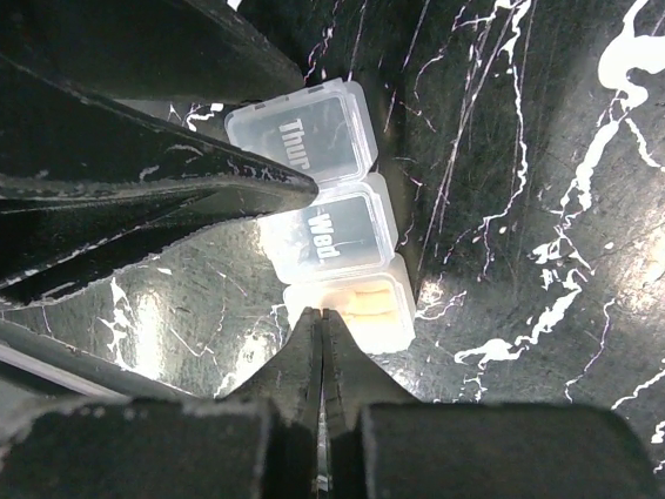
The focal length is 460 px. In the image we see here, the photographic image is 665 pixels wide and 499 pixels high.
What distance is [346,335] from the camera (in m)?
0.119

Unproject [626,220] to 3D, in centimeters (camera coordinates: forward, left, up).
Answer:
(13.8, -8.8, 0.9)

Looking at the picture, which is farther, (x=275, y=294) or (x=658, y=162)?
(x=275, y=294)

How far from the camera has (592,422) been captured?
0.040 m

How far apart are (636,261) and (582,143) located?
4.1cm

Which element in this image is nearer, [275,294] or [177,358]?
[275,294]

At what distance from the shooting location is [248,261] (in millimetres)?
179

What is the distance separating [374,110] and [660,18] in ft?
0.254

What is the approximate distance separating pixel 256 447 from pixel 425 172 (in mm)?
123

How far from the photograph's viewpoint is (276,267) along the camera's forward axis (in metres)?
0.150

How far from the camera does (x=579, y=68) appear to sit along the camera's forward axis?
0.414 ft

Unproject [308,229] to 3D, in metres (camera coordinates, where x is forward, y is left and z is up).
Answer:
(0.142, 0.007, 0.006)

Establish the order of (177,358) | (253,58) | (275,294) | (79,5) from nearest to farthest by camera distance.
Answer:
(79,5) → (253,58) → (275,294) → (177,358)

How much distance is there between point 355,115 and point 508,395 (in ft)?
0.387

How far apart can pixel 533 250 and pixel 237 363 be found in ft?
0.423

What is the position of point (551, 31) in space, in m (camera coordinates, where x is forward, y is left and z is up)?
(0.125, -0.059, 0.059)

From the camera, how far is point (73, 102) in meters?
0.067

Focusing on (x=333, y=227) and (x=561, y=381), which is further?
(x=561, y=381)

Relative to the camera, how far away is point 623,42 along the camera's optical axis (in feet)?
0.399

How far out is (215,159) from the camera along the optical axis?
0.093 m

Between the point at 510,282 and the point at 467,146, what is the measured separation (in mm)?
48

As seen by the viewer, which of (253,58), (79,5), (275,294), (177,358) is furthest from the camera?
(177,358)

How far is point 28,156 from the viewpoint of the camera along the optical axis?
0.058 m
